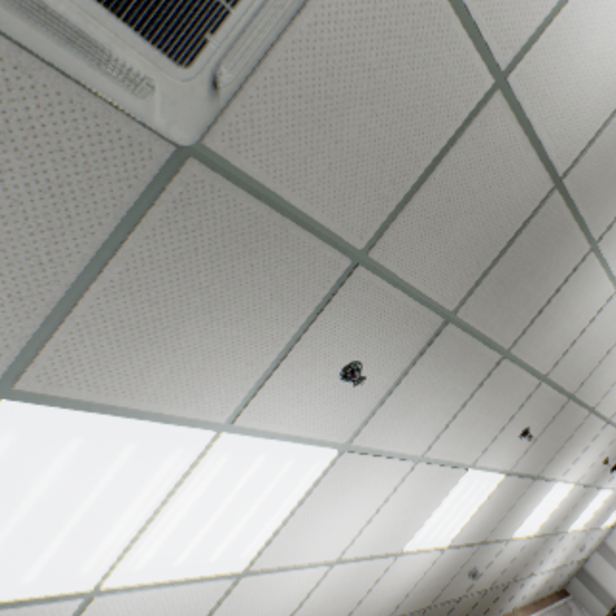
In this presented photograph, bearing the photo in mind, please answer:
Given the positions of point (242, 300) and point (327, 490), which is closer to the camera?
point (242, 300)

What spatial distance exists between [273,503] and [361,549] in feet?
5.07

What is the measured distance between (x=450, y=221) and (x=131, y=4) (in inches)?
70.3

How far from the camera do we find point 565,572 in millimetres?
12613

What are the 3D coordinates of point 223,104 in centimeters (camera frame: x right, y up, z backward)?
(-24, 62, -195)

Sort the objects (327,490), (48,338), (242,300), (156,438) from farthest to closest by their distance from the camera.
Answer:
(327,490), (156,438), (242,300), (48,338)

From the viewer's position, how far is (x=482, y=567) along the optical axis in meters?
7.59

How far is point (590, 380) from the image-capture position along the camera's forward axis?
5.84 meters

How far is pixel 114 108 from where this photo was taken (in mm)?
1832

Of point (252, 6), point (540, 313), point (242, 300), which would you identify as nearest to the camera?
point (252, 6)

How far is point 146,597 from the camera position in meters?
3.43

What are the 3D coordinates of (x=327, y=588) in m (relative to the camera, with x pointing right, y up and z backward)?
(0.19, -2.16, -4.84)

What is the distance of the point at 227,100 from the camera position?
1951 millimetres

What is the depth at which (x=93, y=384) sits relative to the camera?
239 centimetres

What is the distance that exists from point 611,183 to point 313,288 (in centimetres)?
228

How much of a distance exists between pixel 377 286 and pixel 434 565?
14.4ft

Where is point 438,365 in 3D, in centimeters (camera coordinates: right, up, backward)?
(84, -36, -378)

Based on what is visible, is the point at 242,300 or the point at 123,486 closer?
the point at 242,300

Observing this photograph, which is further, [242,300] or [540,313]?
[540,313]

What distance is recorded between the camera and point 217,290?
7.98 feet

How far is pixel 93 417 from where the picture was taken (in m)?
2.48

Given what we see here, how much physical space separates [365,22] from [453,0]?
0.42 meters

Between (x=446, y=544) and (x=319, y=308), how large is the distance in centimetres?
423
